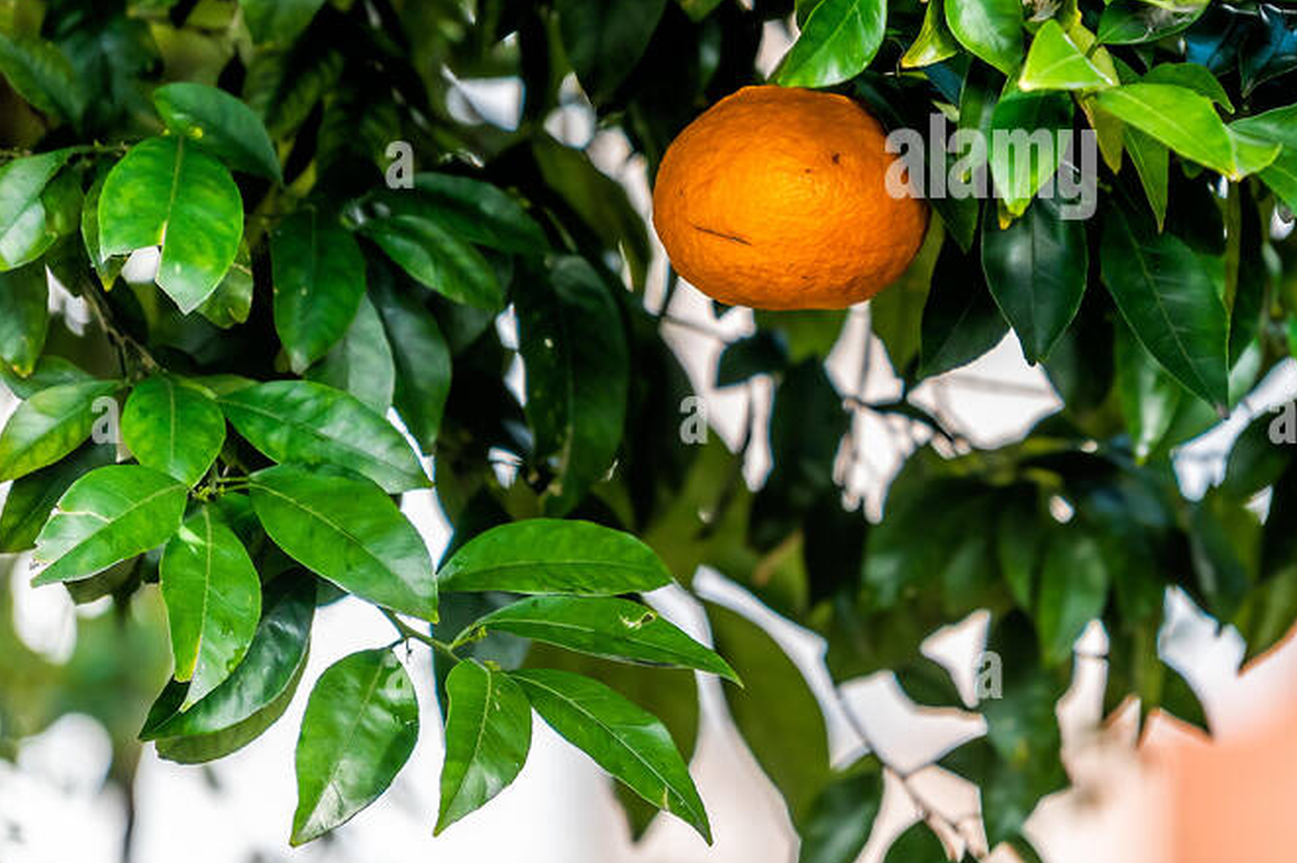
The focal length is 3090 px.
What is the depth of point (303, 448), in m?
0.746
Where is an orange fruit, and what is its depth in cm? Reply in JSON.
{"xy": [785, 203], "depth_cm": 79.4}
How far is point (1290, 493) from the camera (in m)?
1.016
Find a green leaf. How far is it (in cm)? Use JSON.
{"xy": [605, 630], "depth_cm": 73.0}
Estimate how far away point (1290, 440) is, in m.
1.031
